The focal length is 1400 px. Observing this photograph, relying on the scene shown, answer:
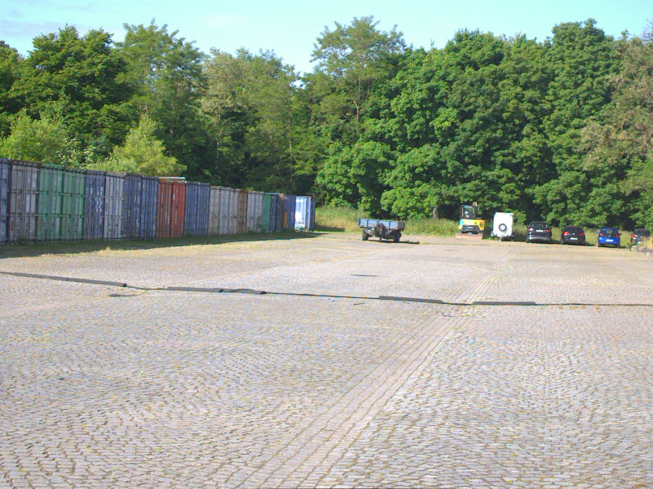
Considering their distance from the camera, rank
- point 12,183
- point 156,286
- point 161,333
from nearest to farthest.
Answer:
point 161,333 → point 156,286 → point 12,183

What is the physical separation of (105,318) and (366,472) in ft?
33.6

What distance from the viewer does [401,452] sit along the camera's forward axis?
364 inches

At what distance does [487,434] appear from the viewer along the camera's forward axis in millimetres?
10150

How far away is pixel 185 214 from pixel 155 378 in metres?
49.2

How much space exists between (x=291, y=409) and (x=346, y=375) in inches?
98.8

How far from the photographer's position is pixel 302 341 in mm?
16675

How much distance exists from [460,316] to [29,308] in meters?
7.67

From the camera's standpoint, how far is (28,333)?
1572 cm

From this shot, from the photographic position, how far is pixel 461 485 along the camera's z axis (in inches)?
319

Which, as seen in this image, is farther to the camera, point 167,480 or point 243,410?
point 243,410

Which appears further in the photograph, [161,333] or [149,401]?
[161,333]

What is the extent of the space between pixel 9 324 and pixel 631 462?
992 cm

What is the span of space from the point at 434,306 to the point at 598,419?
1451cm

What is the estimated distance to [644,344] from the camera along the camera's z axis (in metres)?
18.2

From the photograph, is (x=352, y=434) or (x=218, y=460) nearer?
(x=218, y=460)

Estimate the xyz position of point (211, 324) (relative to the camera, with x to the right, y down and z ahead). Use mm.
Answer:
(-1502, 1040, 18312)

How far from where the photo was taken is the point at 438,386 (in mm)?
13018

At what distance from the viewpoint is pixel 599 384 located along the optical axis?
44.2 ft

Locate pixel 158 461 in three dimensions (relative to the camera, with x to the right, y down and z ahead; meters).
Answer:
(-1.00, 1.29, 8.36)

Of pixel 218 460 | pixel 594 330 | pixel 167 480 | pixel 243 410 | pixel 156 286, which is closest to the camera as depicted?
pixel 167 480

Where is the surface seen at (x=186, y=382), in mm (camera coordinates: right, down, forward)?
(-1196, 1175, 11961)

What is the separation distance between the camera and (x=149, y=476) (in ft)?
25.7
